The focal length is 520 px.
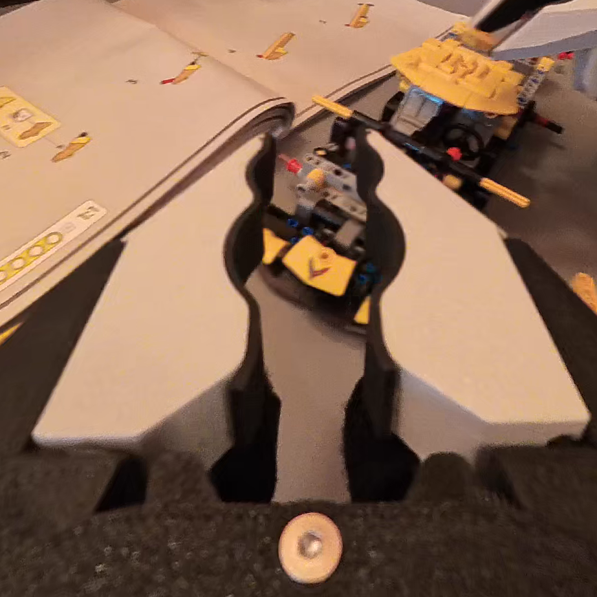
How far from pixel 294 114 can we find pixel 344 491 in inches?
7.95

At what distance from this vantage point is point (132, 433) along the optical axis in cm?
6.9

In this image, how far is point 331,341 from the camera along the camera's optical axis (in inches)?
8.87

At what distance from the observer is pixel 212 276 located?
8.8 cm

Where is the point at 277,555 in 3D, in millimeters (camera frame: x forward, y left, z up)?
(56, 2, -23)

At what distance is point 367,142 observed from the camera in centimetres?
11.9

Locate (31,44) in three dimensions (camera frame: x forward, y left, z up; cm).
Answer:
(30.2, 16.5, 15.7)

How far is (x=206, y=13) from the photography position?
0.370 metres

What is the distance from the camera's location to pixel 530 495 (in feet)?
0.207

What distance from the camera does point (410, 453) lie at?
20.0 cm

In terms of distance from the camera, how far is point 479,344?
0.077m

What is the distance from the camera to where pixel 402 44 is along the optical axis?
1.285ft

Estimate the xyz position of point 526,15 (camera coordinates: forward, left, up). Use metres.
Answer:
(0.219, -0.109, 0.134)
